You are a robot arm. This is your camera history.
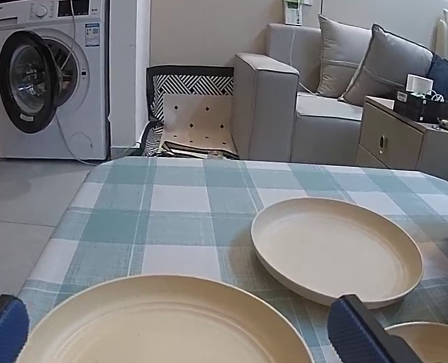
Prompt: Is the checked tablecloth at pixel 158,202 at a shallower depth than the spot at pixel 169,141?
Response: Yes.

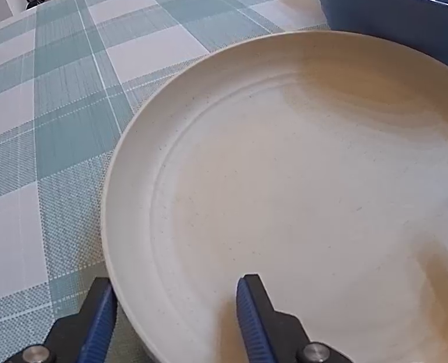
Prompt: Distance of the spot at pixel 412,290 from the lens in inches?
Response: ~4.9 inches.

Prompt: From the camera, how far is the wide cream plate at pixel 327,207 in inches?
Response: ~6.0 inches.

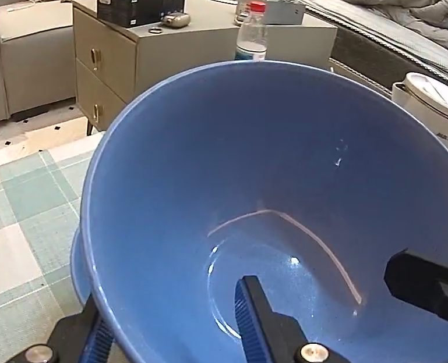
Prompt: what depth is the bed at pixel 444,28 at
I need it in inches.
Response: ~63.6 inches.

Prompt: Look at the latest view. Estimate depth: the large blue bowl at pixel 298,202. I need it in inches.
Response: ~7.7 inches.

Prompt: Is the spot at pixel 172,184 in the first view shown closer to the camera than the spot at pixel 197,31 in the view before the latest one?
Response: No.

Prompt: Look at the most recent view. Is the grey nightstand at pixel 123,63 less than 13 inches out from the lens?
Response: No.

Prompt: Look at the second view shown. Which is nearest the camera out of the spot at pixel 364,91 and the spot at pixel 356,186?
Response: The spot at pixel 356,186.

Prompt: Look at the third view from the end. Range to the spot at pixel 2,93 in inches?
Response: ~57.3 inches.

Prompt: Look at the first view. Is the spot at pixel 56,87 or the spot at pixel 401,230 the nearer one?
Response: The spot at pixel 401,230.

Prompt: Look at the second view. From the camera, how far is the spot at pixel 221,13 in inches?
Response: ~13.2 inches.

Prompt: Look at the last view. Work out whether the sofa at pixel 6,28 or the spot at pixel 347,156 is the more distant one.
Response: The sofa at pixel 6,28.

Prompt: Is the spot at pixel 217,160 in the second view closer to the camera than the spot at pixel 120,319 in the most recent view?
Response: No.

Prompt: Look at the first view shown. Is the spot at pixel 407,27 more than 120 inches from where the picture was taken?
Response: No.

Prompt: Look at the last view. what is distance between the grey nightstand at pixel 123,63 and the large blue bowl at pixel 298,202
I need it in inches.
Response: ~26.0 inches.

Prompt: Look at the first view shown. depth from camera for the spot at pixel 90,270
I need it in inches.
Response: ~12.8 inches.

